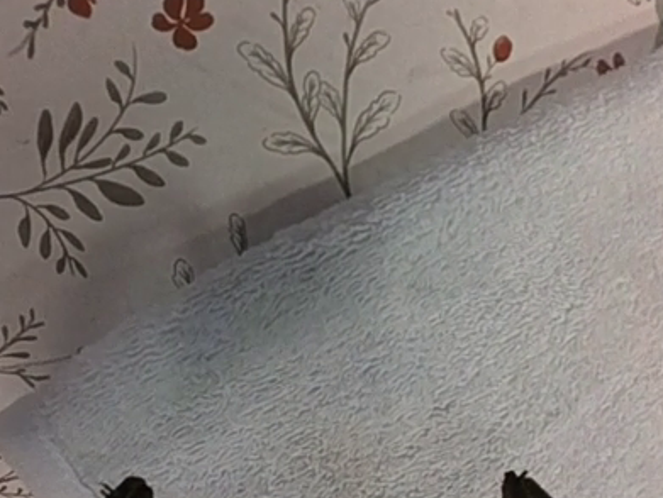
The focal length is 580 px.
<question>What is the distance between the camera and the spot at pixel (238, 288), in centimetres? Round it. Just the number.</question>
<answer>14</answer>
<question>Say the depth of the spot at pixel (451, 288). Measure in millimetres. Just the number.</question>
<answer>156</answer>
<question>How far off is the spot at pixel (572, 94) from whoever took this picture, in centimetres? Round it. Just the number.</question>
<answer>15</answer>
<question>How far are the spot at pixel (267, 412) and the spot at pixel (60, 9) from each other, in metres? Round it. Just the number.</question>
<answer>0.13</answer>
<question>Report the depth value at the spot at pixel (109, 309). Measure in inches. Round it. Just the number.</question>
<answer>6</answer>
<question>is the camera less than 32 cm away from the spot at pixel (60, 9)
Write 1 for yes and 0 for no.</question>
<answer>1</answer>
